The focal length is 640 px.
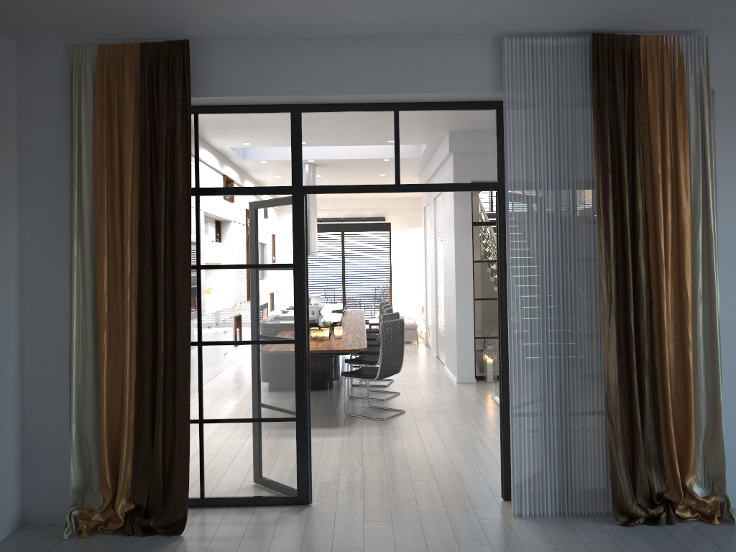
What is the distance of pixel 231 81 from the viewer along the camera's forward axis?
409 centimetres

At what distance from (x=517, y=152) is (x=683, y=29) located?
131cm

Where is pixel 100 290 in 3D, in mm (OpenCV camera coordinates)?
(-1660, 195, 3950)

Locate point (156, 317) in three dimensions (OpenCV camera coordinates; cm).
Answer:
(-133, 36, 399)

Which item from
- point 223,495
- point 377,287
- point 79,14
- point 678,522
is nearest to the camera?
point 79,14

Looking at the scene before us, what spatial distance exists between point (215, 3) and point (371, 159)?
1383 mm

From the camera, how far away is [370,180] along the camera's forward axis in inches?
170

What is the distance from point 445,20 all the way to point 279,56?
107cm

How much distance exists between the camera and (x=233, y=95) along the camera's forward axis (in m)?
4.09

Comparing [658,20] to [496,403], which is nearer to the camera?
[658,20]

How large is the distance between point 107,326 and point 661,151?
3.66 meters

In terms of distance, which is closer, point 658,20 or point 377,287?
point 658,20

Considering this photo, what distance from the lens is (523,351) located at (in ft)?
13.3

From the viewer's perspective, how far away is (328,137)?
170 inches

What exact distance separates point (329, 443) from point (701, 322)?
3265mm

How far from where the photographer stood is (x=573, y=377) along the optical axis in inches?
160

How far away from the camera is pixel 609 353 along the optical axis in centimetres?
390

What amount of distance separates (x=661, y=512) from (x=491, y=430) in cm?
226

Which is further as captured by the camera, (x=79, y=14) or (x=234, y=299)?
(x=234, y=299)

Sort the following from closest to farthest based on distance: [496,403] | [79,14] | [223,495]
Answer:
[79,14] < [223,495] < [496,403]

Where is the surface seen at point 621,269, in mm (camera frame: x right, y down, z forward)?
(1586, 62, 3989)

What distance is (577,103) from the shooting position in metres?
4.07

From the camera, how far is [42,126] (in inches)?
160
